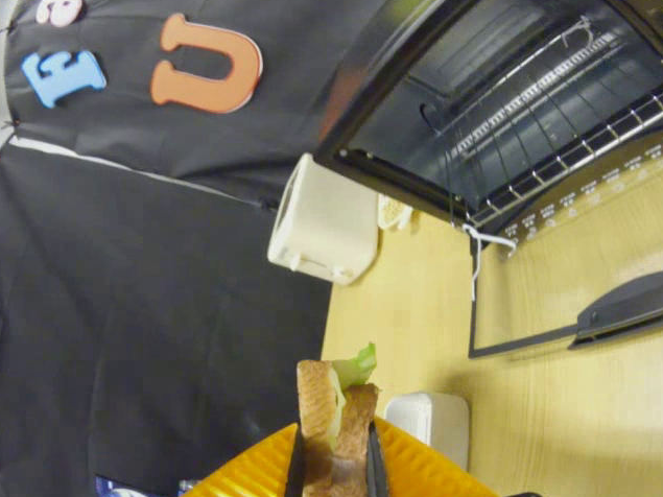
Depth-wise, which is further back, the wooden table located at (598, 451) or the white boxy appliance located at (325, 226)?
the white boxy appliance
Camera-to-surface at (99, 286) range?
roughly 762 mm
Find the depth of the small white block located at (434, 421).
roughly 197 mm
Please determine how far apart the white boxy appliance located at (325, 226) and the wooden table located at (598, 451) are.
roughly 450 mm
So is the surface at (605, 250) further from the camera than 100 mm, would you say? (yes/no)
yes
